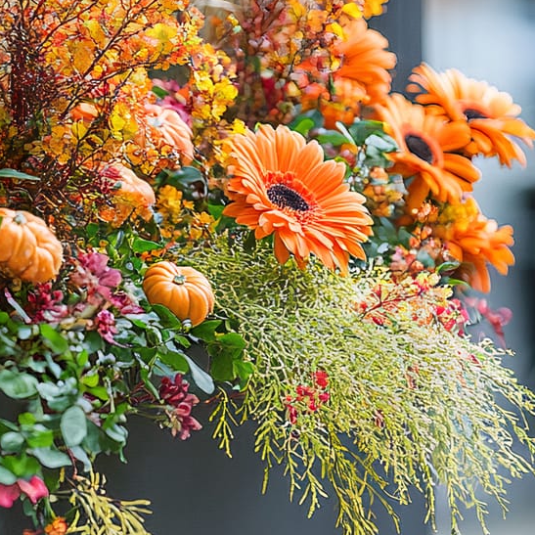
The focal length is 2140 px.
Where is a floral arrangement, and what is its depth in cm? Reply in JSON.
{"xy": [91, 195], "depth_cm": 109.9}
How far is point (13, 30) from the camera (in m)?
1.09
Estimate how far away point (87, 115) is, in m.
1.09
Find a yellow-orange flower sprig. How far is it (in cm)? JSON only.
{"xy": [89, 58], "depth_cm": 109.6}
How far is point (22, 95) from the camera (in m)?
1.10
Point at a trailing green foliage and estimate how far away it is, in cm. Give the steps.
Position in the image: (368, 409)
Edges: (227, 233), (456, 532)
Apparent size = √((456 - 227)² + (532 - 233)²) = 377 px
True size ≈ 20.2 cm
Depth = focal length · true size / apparent size = 2140 · 20.2 / 377 = 114.7 cm
